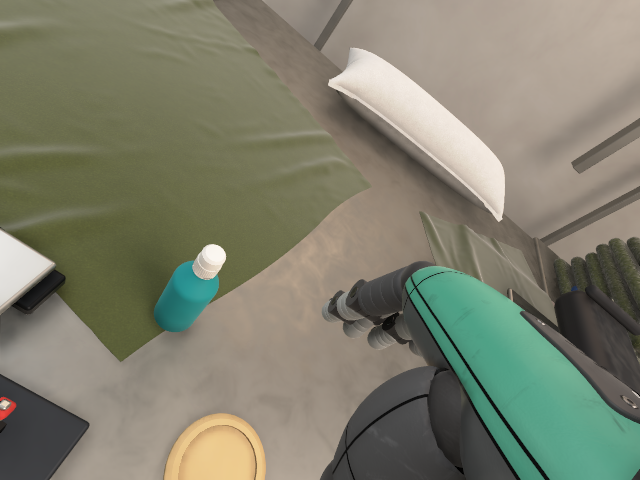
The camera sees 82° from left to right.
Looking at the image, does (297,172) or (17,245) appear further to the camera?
(297,172)

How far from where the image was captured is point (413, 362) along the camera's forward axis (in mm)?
805

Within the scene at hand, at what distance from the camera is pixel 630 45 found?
5.249 feet

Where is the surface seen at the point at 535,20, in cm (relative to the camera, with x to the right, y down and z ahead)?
(96.8, -98.5, 164.3)

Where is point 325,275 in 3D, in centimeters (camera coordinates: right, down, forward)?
(1.2, 7.7, 79.3)

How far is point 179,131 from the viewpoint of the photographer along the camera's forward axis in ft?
2.53

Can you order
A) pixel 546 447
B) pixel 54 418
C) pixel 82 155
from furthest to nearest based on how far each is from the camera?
pixel 82 155 > pixel 54 418 > pixel 546 447

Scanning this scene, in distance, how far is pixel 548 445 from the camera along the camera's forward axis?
2.57 inches

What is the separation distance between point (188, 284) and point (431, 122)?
989 mm

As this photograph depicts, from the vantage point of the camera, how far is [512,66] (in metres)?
1.78

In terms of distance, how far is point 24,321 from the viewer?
0.46 metres

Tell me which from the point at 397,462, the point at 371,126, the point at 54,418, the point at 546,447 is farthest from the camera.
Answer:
the point at 371,126

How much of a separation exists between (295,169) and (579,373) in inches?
34.16

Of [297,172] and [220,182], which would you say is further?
[297,172]

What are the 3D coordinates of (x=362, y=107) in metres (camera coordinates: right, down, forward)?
(0.136, -0.424, 1.172)

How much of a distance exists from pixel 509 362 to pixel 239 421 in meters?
0.54

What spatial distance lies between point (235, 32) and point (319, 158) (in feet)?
1.59

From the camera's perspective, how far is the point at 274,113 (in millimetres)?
998

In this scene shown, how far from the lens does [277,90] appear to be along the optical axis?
42.02 inches

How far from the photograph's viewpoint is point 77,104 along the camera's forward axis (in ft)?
2.18

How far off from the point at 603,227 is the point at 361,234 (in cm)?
197.8

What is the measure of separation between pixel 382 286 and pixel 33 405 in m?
0.46

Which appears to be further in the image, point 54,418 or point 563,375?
point 54,418
